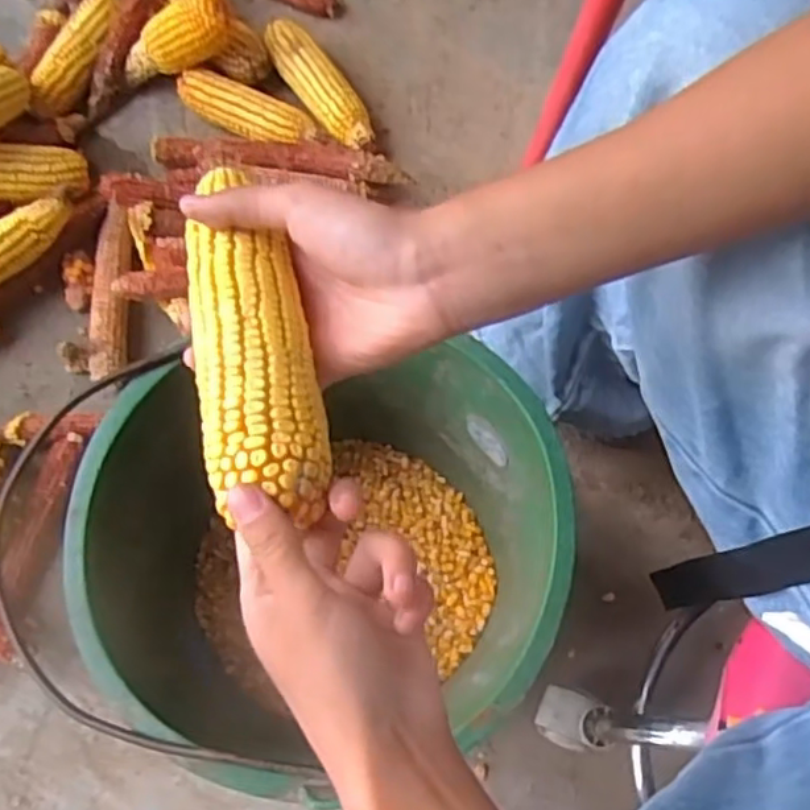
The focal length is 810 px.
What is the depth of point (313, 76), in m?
0.810
